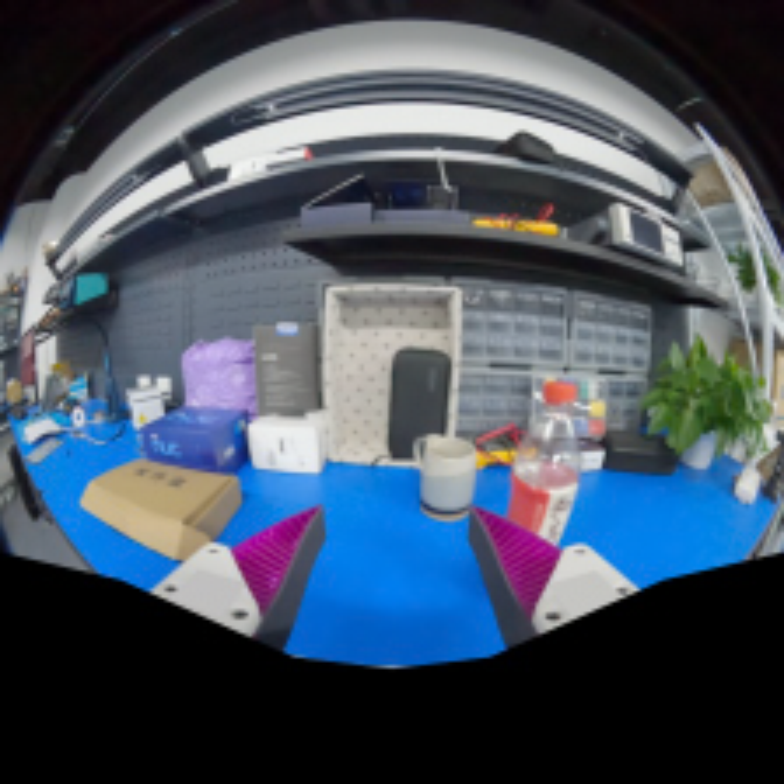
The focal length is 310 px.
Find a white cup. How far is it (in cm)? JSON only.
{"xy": [446, 467], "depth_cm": 39.8}
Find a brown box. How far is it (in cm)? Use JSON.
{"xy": [169, 509], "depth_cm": 27.8}
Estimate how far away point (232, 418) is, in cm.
54.1
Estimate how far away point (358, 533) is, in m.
0.385
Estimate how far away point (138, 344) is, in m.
0.890
